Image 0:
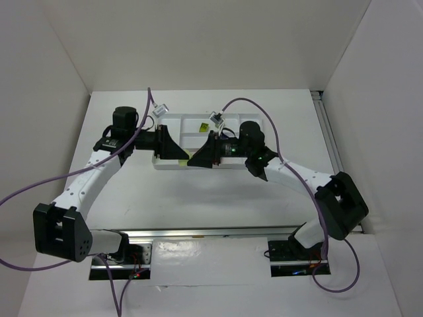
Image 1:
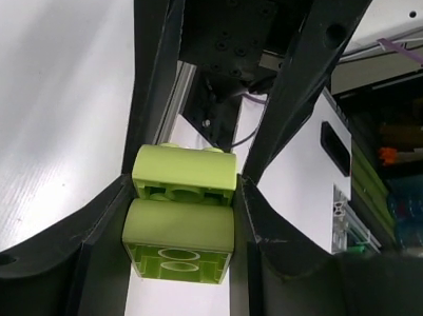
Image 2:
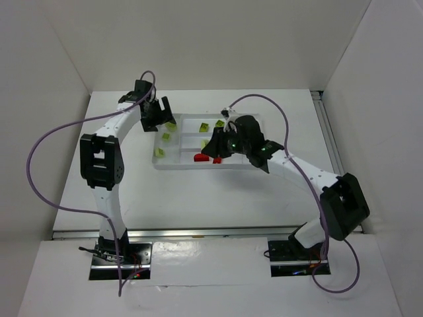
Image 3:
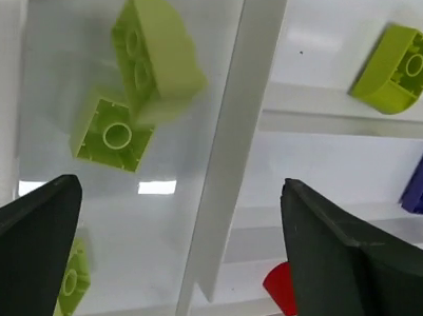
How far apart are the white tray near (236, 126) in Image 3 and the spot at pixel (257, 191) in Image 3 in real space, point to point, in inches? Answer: 2.5 in
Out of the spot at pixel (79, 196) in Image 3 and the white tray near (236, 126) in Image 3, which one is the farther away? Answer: the white tray near (236, 126) in Image 3
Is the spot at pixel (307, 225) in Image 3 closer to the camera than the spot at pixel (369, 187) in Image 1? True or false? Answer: true
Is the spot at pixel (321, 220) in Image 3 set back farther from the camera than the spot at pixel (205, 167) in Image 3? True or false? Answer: false
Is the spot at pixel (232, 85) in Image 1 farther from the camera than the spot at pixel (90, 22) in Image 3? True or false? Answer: true
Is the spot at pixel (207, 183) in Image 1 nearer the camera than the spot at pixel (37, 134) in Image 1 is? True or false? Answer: true
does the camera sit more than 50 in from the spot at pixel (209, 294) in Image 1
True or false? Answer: false
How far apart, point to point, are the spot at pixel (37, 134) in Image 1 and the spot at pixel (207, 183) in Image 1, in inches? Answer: 12.3 in
